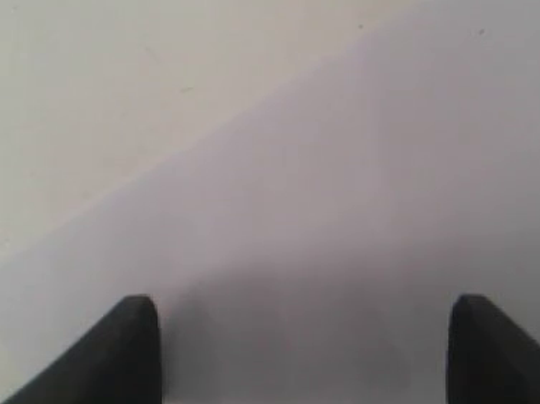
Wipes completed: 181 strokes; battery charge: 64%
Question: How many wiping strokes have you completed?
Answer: 181 strokes.

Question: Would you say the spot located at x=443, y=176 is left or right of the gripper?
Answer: The answer is right.

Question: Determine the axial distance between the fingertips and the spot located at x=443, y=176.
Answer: Close to 27 mm.

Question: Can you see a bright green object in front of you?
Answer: No, nothing bright green.

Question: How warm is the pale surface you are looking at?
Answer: I can't tell its temperature from a photo.

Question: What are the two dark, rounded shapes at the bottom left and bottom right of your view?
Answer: My gripper's fingers.

